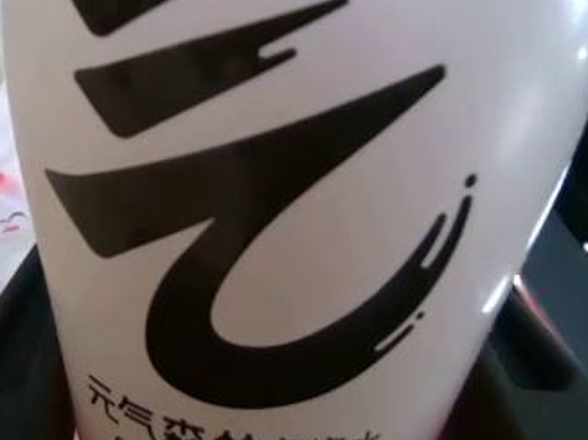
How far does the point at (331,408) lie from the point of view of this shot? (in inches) roughly 2.9 inches
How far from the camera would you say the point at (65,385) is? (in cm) roughly 8.2 centimeters
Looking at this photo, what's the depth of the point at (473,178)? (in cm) roughly 6.4 centimeters
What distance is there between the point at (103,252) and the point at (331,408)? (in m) roughly 0.034 meters
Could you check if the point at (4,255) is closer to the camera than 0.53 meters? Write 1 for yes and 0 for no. 1
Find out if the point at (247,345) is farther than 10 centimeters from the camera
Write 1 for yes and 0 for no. 0
